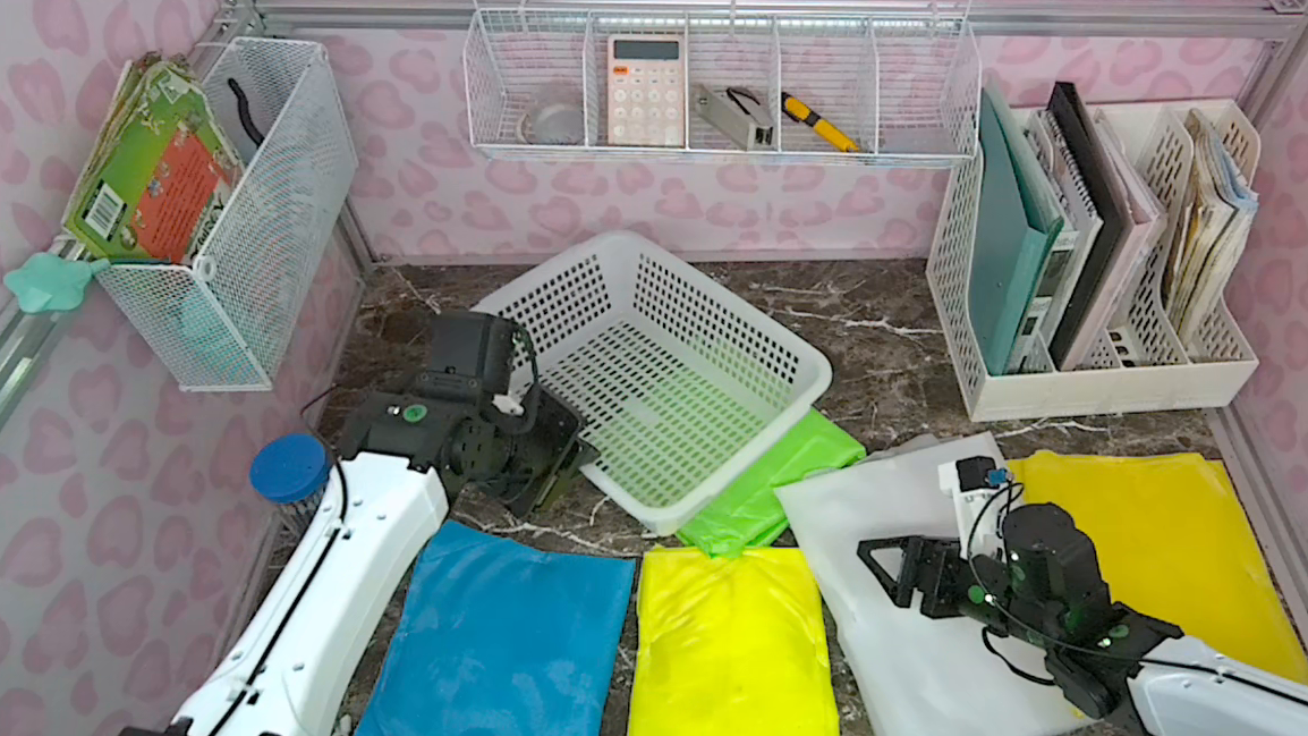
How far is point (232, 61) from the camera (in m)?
0.894
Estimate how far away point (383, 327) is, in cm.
116.5
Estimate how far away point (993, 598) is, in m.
0.732
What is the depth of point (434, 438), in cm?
54.5
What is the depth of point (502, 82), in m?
1.024
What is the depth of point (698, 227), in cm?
123.1
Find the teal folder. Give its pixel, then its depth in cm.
(1016, 231), 83.4 cm
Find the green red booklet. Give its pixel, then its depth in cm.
(163, 160), 74.4 cm
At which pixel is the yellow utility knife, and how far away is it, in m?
(791, 106), 1.006 m
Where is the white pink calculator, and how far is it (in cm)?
(646, 82), 96.6 cm
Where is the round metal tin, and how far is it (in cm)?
(544, 121), 95.4 cm
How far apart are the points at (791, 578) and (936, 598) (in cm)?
18.4
